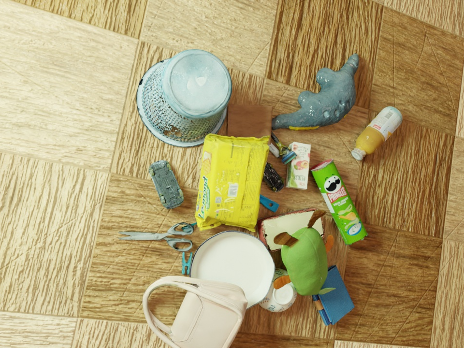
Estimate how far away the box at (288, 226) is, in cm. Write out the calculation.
Edge pixels: (258, 237), (322, 221)
Real size across the line of sight ≈ 17.1 cm
Size in the image = √((322 - 258)² + (237 - 221)²) = 66 px
Focal length ≈ 440 px
Depth = focal length · real size / size in the image = 440 · 17.1 / 66 = 114.0 cm
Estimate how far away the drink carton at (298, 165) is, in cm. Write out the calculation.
Edge pixels: (300, 142), (296, 188)
Real size across the line of sight ≈ 12.5 cm
Size in the image = √((300 - 296)² + (188 - 142)²) = 46 px
Depth = focal length · real size / size in the image = 440 · 12.5 / 46 = 119.6 cm
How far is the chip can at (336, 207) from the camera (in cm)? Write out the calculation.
Edge pixels: (320, 162), (358, 241)
Real size across the line of sight ≈ 23.8 cm
Size in the image = √((358 - 320)² + (241 - 162)²) = 88 px
Depth = focal length · real size / size in the image = 440 · 23.8 / 88 = 119.0 cm
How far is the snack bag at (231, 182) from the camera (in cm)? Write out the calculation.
Edge pixels: (238, 137), (227, 225)
Real size across the line of sight ≈ 21.6 cm
Size in the image = √((238 - 227)² + (225 - 137)²) = 89 px
Depth = focal length · real size / size in the image = 440 · 21.6 / 89 = 106.8 cm
